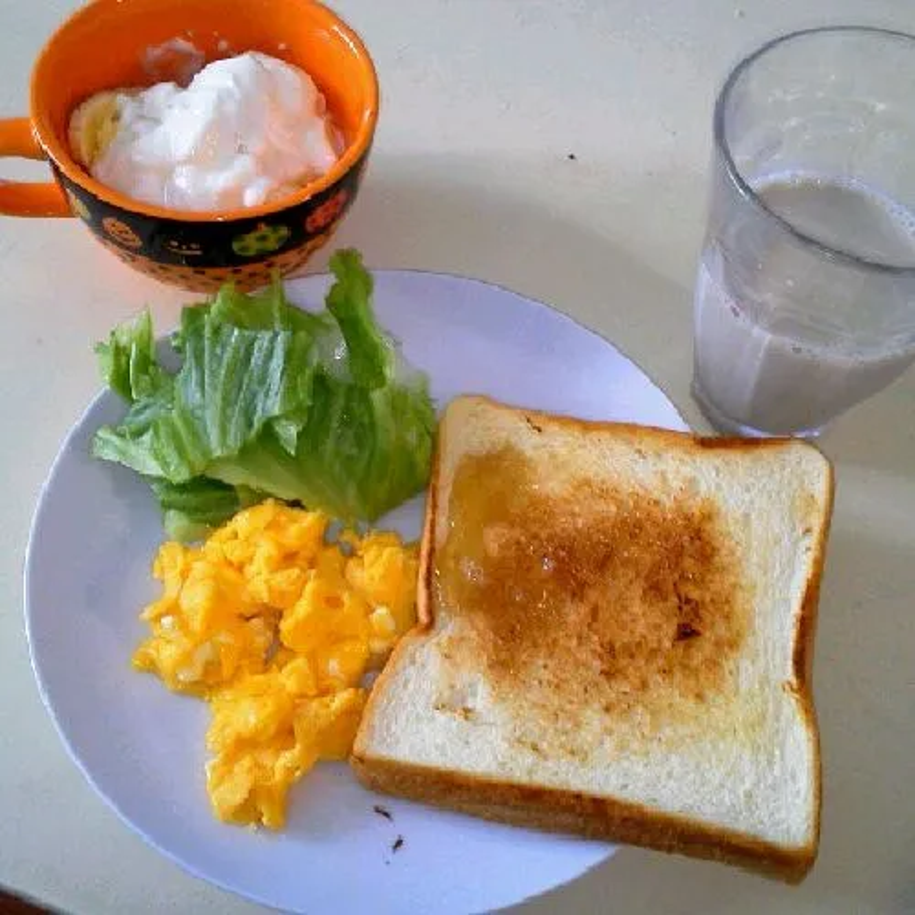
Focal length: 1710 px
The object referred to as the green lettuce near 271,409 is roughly nine centimetres long.
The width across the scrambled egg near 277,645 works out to eight centimetres.
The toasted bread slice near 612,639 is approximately thirteen centimetres in width.
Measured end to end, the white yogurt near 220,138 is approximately seven centimetres.
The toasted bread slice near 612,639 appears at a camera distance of forty-five centimetres.
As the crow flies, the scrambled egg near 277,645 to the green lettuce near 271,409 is six centimetres.
